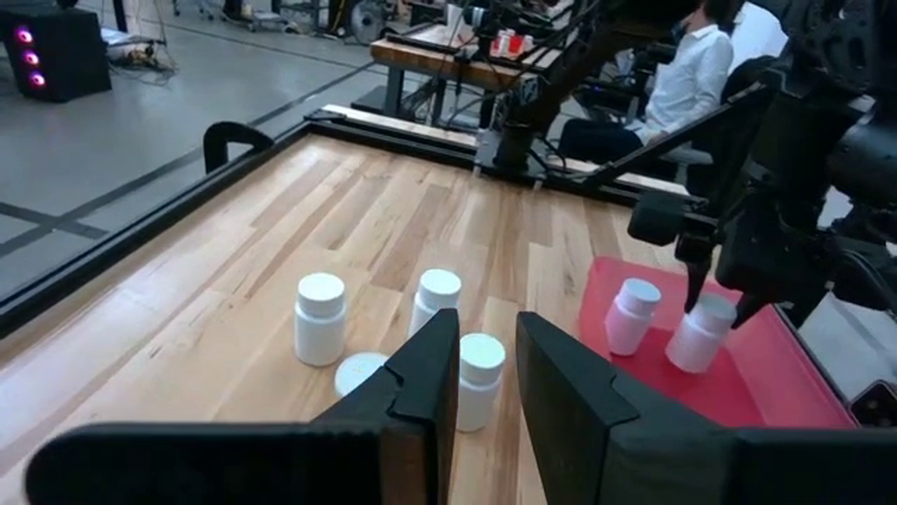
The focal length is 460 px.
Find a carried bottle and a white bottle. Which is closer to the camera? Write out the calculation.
Carried bottle: pixel (437, 295), depth ≈ 37.8 cm
White bottle: pixel (481, 365), depth ≈ 31.7 cm
Compare the depths: 31.7 < 37.8
Answer: white bottle
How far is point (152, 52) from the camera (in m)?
3.41
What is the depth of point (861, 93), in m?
0.29
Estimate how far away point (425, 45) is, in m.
1.70
